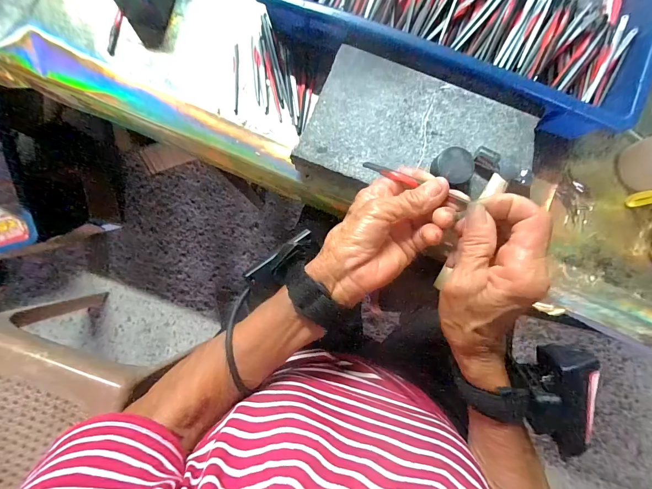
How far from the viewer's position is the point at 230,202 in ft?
2.966

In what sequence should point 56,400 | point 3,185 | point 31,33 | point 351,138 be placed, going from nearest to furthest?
point 351,138
point 31,33
point 56,400
point 3,185

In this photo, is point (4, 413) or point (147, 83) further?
point (4, 413)

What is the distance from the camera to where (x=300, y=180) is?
40.4 cm

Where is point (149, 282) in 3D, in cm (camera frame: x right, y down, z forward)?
(-49.4, 10.6, 90.2)

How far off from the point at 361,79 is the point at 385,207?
18.5 centimetres

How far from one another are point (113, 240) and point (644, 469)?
1624 millimetres

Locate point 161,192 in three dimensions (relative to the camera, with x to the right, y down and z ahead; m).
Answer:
(-0.465, -0.147, 0.911)

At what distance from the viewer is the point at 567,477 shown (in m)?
0.928

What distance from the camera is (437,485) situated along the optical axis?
21.5 centimetres

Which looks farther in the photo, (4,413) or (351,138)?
(4,413)

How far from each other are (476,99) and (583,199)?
0.639ft

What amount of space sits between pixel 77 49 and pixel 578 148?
624mm

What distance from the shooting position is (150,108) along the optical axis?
1.317 feet

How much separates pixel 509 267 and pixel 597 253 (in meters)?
0.295

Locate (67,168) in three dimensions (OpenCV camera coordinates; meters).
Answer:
(-0.639, -0.189, 0.797)

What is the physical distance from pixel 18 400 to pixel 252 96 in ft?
1.890

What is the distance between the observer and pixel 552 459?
91.9cm

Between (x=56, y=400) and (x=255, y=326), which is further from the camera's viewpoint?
(x=56, y=400)

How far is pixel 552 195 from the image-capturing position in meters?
0.397

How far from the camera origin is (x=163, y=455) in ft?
0.721

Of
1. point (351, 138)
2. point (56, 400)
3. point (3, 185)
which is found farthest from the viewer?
point (3, 185)

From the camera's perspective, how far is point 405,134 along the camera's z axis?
13.35 inches
